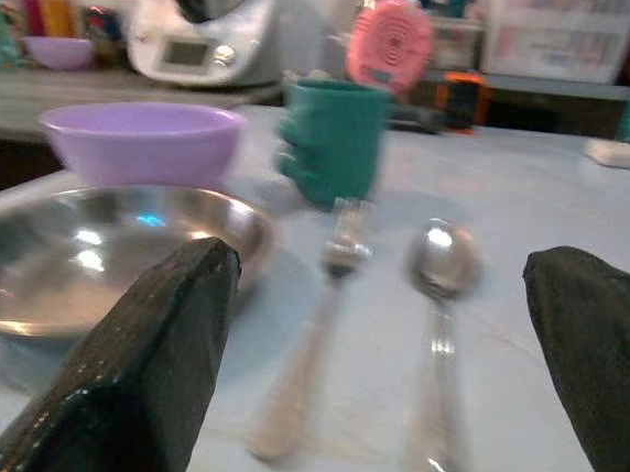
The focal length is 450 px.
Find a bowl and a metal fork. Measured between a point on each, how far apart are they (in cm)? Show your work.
Bowl: at (116, 143), depth ≈ 27.9 cm
Metal fork: at (275, 437), depth ≈ 16.4 cm
Difference across the image ≈ 18.2 cm
Depth difference = 27.9 - 16.4 = 11.5 cm
Distance = √(difference across the image² + depth difference²) = √(18.2² + 11.5²) = 21.5 cm
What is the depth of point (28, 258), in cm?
24.2
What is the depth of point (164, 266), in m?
0.078
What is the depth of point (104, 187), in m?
0.284
